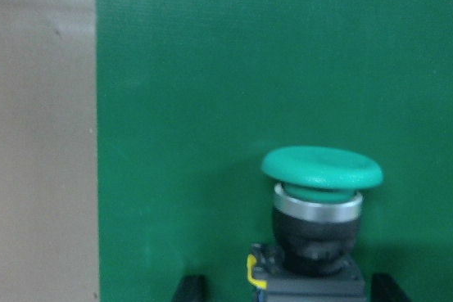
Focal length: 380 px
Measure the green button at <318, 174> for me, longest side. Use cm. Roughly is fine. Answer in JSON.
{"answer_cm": 4}
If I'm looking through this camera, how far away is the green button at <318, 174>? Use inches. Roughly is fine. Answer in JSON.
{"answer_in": 5}
